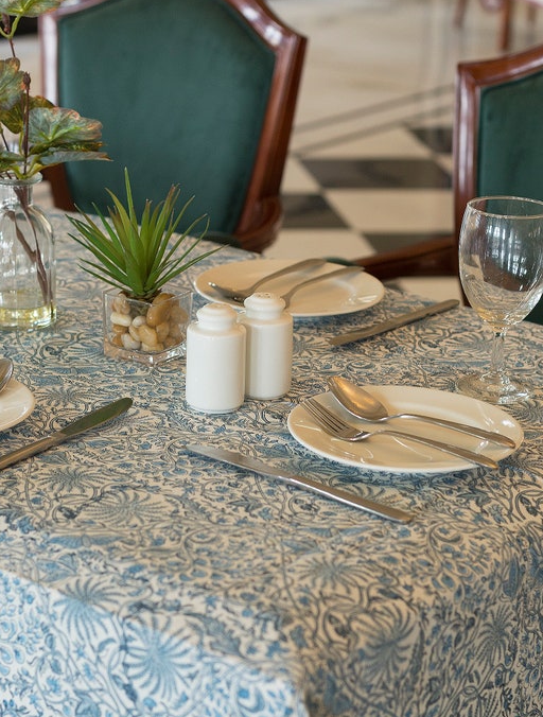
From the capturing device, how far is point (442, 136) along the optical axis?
523cm

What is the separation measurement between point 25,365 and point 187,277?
1.07 ft

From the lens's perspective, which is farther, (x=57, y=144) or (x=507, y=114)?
(x=507, y=114)

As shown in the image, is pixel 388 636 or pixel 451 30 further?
pixel 451 30

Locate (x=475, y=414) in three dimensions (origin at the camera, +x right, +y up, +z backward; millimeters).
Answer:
(168, -46, -1138)

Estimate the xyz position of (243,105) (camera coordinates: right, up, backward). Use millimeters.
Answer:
(-44, 397, -2185)

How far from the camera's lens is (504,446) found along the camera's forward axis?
1.08m

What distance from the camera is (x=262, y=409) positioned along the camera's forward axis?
1.18 meters

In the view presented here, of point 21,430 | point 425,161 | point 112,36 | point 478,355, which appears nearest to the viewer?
point 21,430

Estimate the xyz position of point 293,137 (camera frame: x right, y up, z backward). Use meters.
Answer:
(0.08, 0.80, -5.06)

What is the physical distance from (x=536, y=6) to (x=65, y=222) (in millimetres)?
5881

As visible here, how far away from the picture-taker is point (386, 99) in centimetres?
572

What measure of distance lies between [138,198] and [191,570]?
1.47m

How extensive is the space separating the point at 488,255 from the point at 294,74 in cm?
101

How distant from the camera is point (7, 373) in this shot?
1168 mm

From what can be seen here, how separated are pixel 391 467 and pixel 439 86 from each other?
16.9 feet

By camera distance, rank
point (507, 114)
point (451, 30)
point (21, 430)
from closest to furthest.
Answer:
point (21, 430)
point (507, 114)
point (451, 30)

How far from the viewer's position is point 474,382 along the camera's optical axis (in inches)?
49.2

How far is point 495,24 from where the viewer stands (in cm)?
758

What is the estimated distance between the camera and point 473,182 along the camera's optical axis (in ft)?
6.30

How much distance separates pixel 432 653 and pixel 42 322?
60cm

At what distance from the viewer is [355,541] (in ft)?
3.10

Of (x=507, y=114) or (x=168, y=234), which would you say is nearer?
(x=168, y=234)
